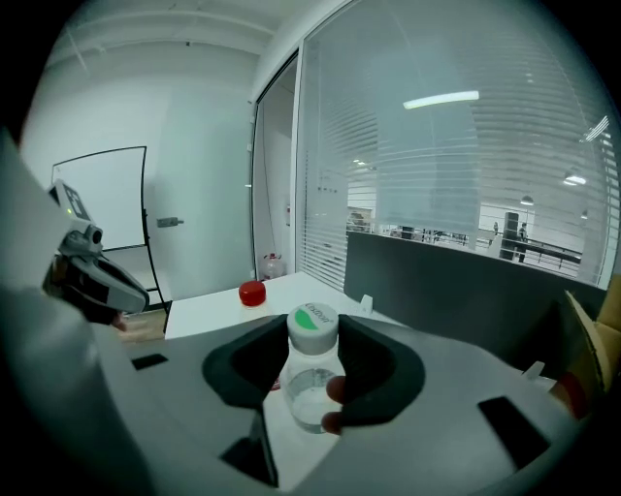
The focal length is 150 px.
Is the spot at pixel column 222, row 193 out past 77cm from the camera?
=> Yes.
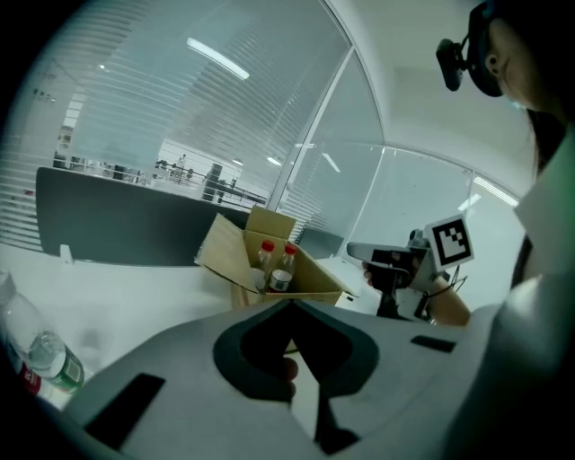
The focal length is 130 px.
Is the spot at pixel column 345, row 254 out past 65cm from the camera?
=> Yes.
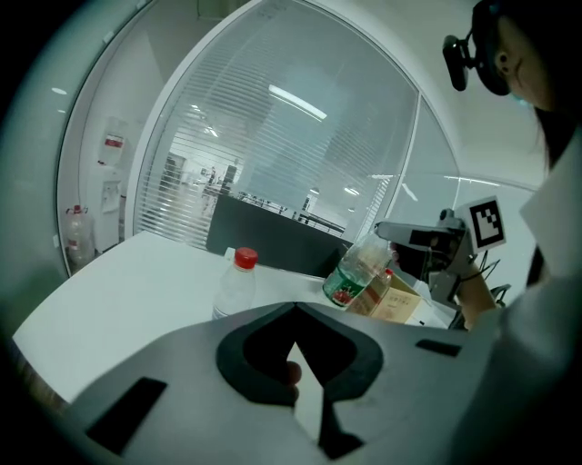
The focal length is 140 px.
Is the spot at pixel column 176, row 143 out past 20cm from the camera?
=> Yes.
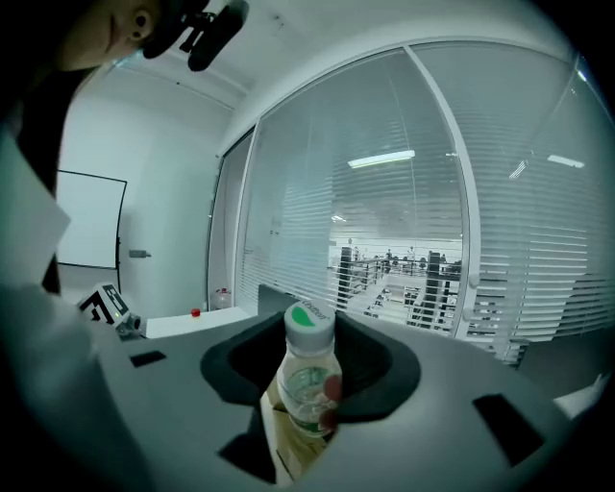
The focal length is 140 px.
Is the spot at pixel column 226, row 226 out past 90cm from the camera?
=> Yes.
